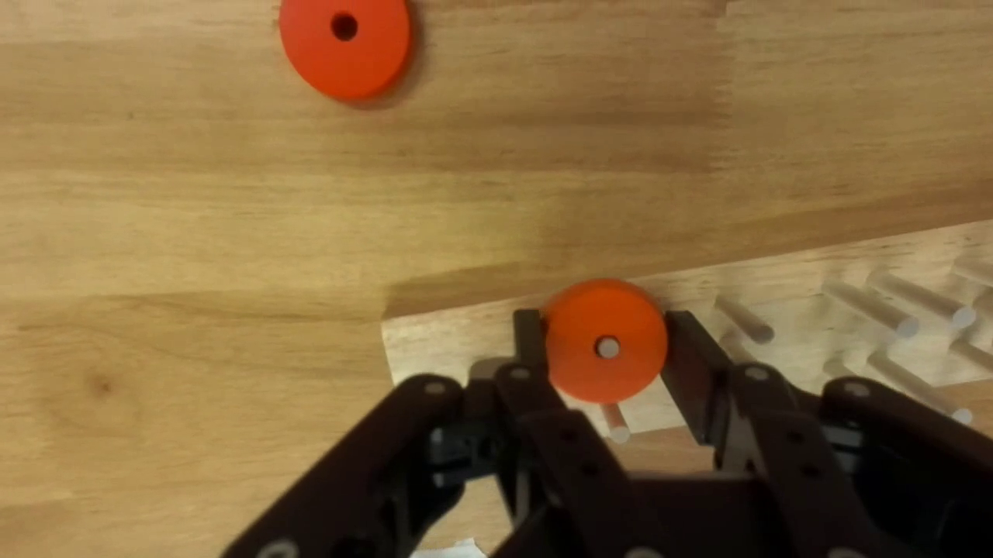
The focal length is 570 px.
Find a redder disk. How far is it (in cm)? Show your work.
Position in the image: (349, 65)
Opposite edges: (285, 53), (414, 53)
Span in pixels = 414 − 285 = 129 px
Real span ≈ 3.5 cm
Depth = focal length × real span ÷ span in pixels = 570 × 3.5 ÷ 129 = 15.5 cm
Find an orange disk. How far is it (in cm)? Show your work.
Position in the image: (602, 377)
Opposite edges: (603, 279), (610, 402)
Span in pixels = √((610 − 603)² + (402 − 279)²) = 123 px
Real span ≈ 3.4 cm
Depth = focal length × real span ÷ span in pixels = 570 × 3.4 ÷ 123 = 15.8 cm
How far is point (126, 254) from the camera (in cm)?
18.0
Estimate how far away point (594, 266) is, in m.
0.18
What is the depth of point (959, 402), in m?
0.20
